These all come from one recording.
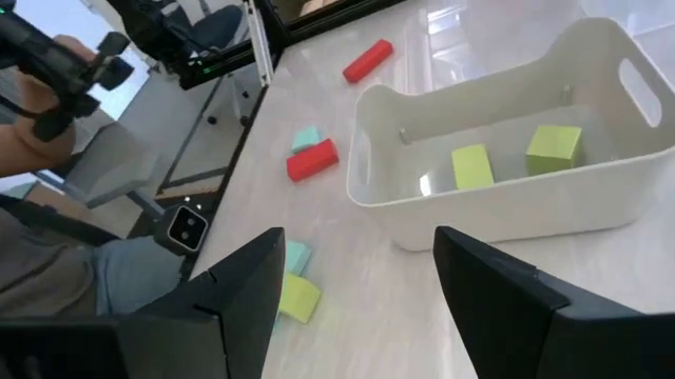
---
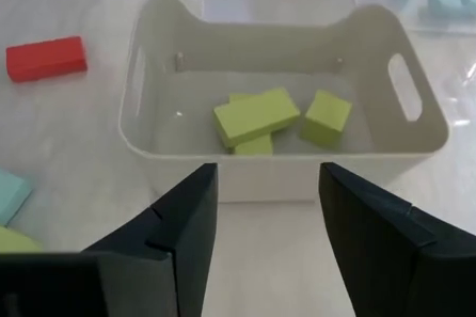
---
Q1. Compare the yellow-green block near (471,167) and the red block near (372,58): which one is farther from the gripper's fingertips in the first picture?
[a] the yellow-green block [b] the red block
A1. [b]

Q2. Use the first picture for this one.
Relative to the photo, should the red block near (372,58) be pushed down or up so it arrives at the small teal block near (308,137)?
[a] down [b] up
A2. [a]

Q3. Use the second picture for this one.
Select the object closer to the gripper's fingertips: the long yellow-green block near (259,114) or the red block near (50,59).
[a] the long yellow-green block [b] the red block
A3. [a]

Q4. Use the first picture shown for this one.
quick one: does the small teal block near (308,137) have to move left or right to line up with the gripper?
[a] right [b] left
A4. [a]

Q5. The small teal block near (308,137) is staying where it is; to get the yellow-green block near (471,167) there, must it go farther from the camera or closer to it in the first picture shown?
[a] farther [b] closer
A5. [a]

